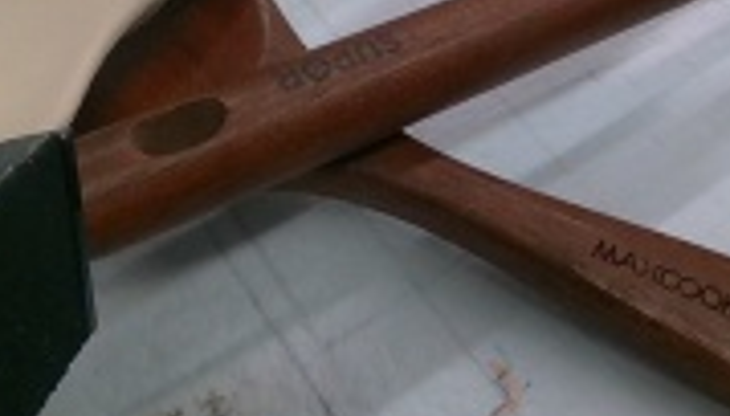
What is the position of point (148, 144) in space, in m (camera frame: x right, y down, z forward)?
(-0.036, -0.011, 0.149)

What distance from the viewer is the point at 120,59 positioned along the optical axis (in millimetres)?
166

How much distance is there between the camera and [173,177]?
0.147 m

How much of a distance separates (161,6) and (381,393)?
0.275ft

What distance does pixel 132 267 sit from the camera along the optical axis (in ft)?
0.557

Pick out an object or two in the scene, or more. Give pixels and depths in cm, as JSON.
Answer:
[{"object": "wooden-handled utensil", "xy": [373, 67], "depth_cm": 15.3}, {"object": "crossed wooden spoon", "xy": [658, 291], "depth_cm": 14.6}]

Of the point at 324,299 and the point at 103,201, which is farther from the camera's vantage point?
the point at 324,299

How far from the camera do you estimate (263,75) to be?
0.156 m

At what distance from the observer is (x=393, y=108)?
0.155 metres

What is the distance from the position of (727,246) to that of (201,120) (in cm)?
10.1

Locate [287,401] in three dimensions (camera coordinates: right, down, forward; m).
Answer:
(-0.013, 0.033, 0.157)

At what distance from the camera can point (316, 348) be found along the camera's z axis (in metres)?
0.161

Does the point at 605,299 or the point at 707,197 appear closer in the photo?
the point at 605,299

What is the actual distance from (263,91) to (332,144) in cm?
1.5

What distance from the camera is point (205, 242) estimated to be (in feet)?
0.563

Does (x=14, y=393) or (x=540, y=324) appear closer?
(x=14, y=393)

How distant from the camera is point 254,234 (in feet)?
0.564

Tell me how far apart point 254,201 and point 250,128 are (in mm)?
28
